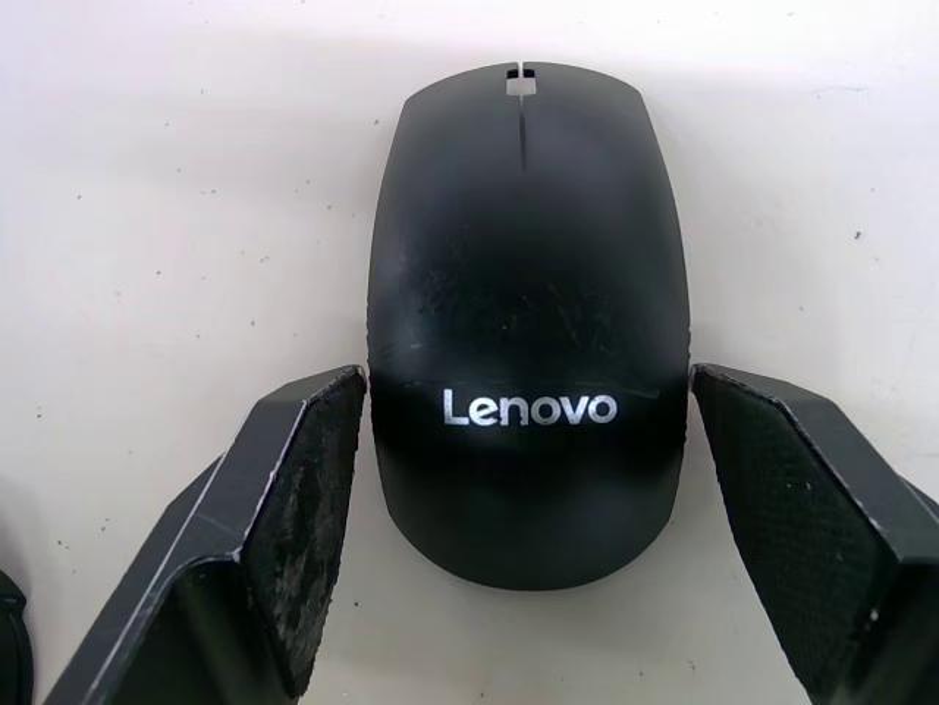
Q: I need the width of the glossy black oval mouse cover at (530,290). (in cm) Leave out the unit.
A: 5.5
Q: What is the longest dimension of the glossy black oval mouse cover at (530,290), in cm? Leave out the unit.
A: 9.8
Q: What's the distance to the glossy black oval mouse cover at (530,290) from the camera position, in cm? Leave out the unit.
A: 9.1
